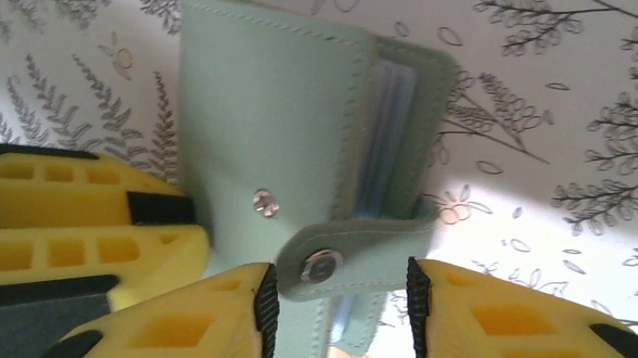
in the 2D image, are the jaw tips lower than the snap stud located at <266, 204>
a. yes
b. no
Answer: a. yes
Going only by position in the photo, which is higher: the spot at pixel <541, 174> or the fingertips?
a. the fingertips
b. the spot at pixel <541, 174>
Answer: b. the spot at pixel <541, 174>
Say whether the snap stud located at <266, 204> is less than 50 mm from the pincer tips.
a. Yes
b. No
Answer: a. Yes
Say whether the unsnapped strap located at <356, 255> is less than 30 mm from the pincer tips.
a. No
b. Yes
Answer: b. Yes
